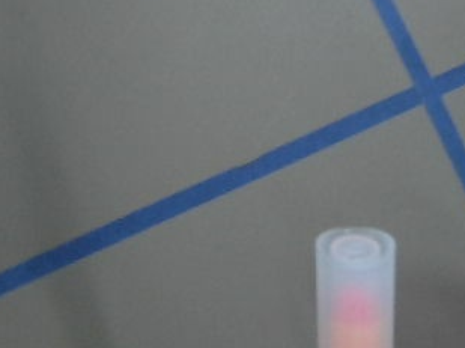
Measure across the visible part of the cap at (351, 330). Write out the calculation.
Physical size ~ 1.7 cm
Edge pixels: (318, 330), (393, 330)
Size in the image = 393 - 318 = 75 px
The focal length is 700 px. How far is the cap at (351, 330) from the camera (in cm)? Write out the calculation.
Depth = focal length * physical size / size in the image = 700 * 1.7 / 75 = 15.9 cm
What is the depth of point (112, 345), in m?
0.32
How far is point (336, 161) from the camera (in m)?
0.34
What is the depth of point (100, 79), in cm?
34.5
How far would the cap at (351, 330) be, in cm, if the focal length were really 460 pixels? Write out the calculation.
Depth = focal length * physical size / size in the image = 460 * 1.7 / 75 = 10.4 cm
